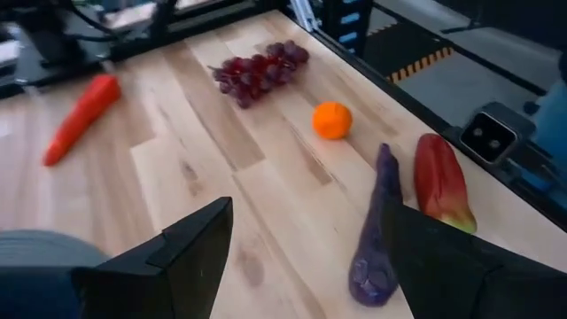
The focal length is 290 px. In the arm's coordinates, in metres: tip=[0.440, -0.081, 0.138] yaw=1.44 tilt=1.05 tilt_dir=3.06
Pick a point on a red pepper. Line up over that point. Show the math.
Red pepper: pixel (443, 181)
Where the gripper would land: (315, 308)
Offset right in the image ≈ 0.118 m
Offset up in the image ≈ 0.093 m
Image right, in the arm's axes = (cos(yaw), sin(yaw)) = (cos(1.44), sin(1.44)) = (0.130, 0.991)
Image up, in the arm's axes = (-sin(yaw), cos(yaw)) = (-0.991, 0.130)
Move = offset right × image right + offset up × image up = 0.118 × (0.130, 0.991) + 0.093 × (-0.991, 0.130) = (-0.077, 0.129) m
Target = tip + move = (0.440, -0.081) + (-0.077, 0.129) = (0.363, 0.048) m
Length of the move = √((-0.077)² + 0.129²) = 0.150 m
Lined up before moving (within 0.02 m)? 0.150 ≥ 0.02, so no
